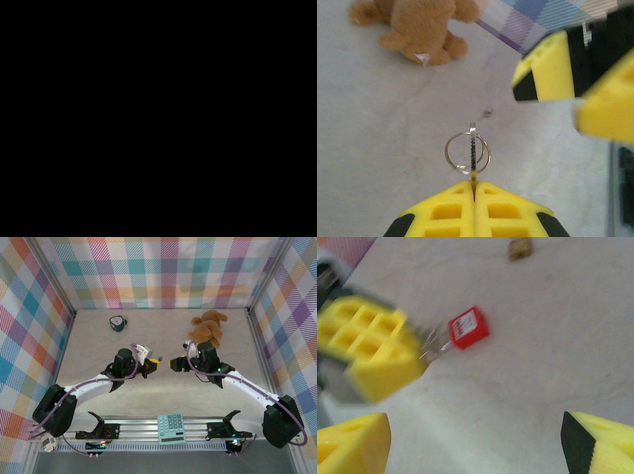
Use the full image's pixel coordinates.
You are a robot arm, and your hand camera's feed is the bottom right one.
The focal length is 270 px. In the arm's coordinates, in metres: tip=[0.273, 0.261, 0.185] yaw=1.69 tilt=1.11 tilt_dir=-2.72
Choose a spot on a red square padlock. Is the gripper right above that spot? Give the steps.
Red square padlock: pixel (469, 327)
Going straight down, the gripper lands at: (582, 464)
Error right in the picture ≈ -0.096 m
Error up in the picture ≈ 0.154 m
Picture right, in the arm's axes = (cos(yaw), sin(yaw)) = (cos(1.69), sin(1.69)) = (-0.119, 0.993)
Picture up, in the arm's axes = (-sin(yaw), cos(yaw)) = (-0.993, -0.119)
Move = error right × picture right + error up × picture up = -0.096 × (-0.119, 0.993) + 0.154 × (-0.993, -0.119) = (-0.141, -0.114) m
Goal = tip + move = (0.273, 0.261) + (-0.141, -0.114) = (0.132, 0.147) m
Distance to move = √((-0.141)² + (-0.114)²) = 0.181 m
Lined up (within 0.02 m)? 0.181 ≥ 0.02, so no
